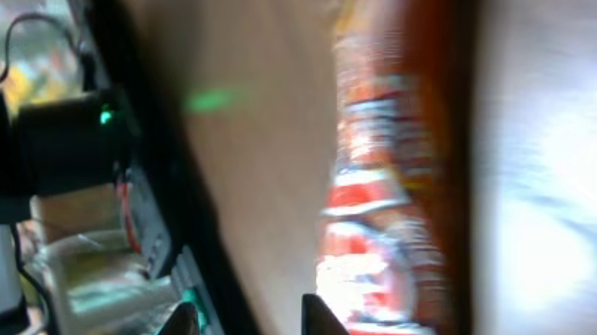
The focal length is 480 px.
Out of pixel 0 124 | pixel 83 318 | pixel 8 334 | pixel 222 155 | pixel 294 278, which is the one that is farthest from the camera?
pixel 83 318

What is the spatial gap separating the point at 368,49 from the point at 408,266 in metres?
0.058

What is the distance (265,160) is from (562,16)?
0.133 metres

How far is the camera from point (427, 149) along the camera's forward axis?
127 millimetres

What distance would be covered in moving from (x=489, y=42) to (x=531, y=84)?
1.4 cm

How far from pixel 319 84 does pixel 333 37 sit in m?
0.018

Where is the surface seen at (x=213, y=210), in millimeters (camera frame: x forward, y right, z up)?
(275, -50, -25)

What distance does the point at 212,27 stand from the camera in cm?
23.2

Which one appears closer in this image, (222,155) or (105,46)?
(222,155)

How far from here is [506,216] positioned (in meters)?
0.125

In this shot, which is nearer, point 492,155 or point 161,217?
point 492,155

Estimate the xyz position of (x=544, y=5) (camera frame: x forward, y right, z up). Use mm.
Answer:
(107, 51, 34)

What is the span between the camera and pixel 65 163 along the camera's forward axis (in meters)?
0.285

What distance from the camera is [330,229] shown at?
0.145 meters

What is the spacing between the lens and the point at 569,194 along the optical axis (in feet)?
0.366

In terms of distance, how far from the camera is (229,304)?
0.876 feet

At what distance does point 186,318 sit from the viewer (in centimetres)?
8.3

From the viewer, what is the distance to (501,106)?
0.120m

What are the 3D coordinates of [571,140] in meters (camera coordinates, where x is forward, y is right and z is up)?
(0.109, 0.057, 0.006)

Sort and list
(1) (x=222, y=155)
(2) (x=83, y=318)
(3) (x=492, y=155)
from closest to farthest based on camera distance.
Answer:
(3) (x=492, y=155), (1) (x=222, y=155), (2) (x=83, y=318)

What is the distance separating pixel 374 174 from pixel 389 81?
0.024 m

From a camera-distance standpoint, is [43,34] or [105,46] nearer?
[105,46]
